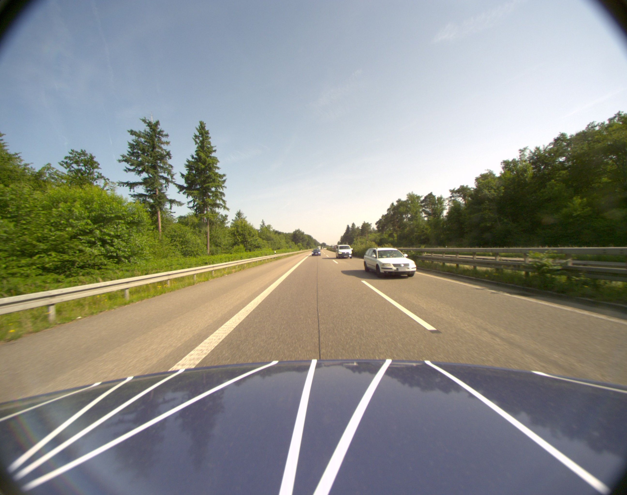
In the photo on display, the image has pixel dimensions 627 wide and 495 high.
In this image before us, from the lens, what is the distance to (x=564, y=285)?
19.5 feet

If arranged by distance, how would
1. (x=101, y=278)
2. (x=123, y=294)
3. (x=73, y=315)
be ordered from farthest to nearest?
1. (x=101, y=278)
2. (x=123, y=294)
3. (x=73, y=315)

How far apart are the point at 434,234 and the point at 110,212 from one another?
70.0 metres

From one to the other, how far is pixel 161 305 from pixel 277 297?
364 cm

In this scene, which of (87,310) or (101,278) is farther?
(101,278)

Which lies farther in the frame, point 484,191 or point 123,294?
point 484,191

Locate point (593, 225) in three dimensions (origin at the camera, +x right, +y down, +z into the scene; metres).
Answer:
(32.39, -2.81, 25.60)

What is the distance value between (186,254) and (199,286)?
101ft

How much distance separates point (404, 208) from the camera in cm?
7579

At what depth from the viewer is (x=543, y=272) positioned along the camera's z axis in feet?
22.5

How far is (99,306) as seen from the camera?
609cm

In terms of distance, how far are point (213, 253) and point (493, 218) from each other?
6119 centimetres

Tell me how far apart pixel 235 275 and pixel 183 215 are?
42.9m

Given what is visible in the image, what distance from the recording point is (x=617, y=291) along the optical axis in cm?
586

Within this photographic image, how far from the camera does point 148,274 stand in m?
9.73

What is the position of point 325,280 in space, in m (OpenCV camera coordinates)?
(0.57, 1.56, 11.47)

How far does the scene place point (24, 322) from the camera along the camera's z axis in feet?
15.2

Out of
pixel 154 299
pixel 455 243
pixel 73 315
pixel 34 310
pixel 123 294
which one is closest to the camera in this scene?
pixel 34 310

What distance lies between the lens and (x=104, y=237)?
31.2 feet

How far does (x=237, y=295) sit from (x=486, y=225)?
43.3 m

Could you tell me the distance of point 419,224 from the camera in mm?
75315

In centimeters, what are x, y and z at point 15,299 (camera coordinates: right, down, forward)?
(-759, 125, 559)

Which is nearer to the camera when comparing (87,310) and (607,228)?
(87,310)
